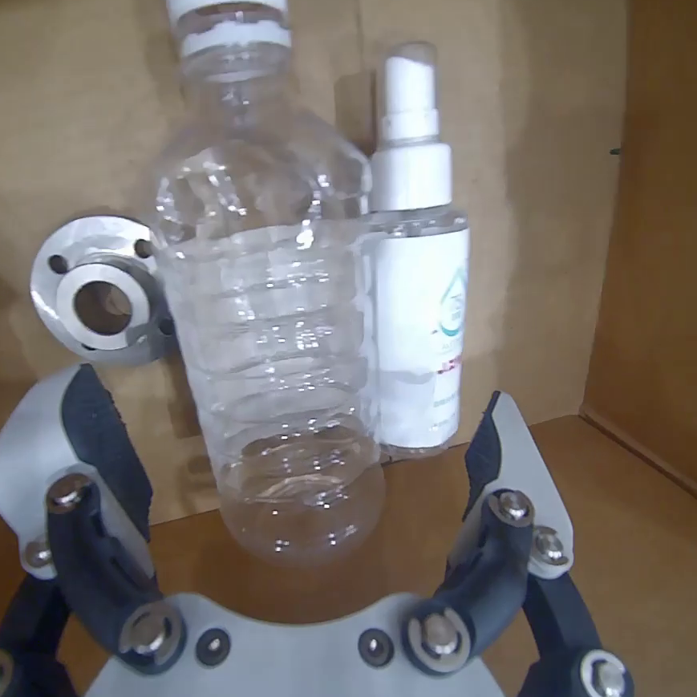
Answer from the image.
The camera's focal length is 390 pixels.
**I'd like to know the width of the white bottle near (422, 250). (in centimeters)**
Approx. 3.1 centimeters.

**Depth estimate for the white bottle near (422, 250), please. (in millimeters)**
Approx. 123 millimeters.

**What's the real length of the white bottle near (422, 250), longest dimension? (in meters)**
Approx. 0.145 meters.

